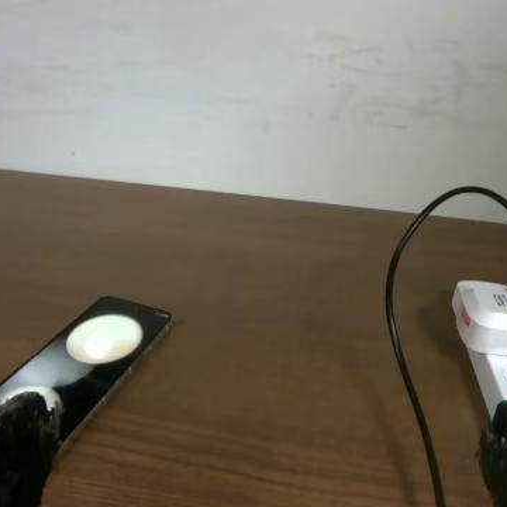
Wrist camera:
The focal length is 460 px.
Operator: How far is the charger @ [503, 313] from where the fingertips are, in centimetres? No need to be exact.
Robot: 29 cm.
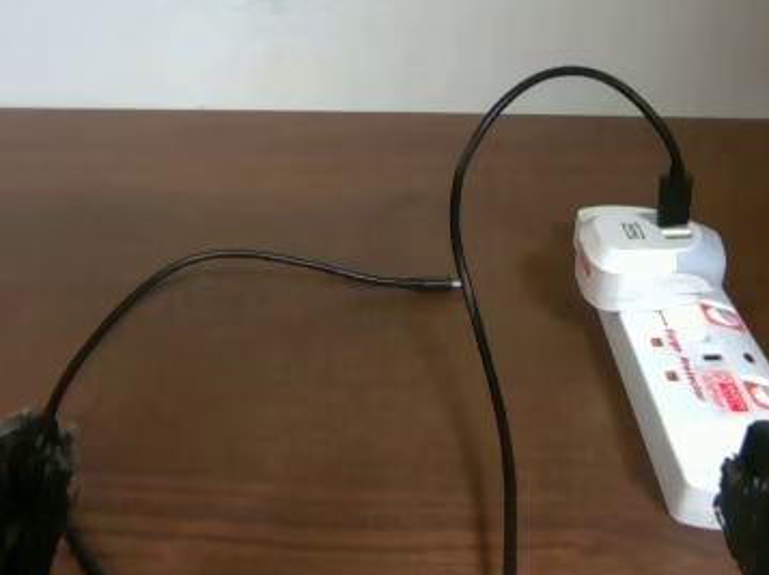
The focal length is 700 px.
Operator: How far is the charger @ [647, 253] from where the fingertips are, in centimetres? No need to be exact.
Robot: 27 cm.
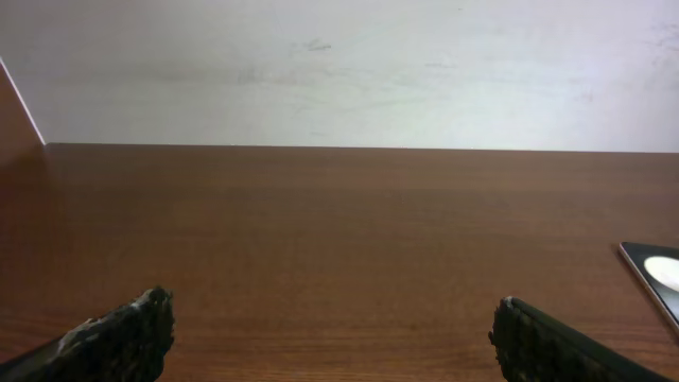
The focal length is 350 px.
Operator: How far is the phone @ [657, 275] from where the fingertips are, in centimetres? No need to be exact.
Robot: 40 cm.
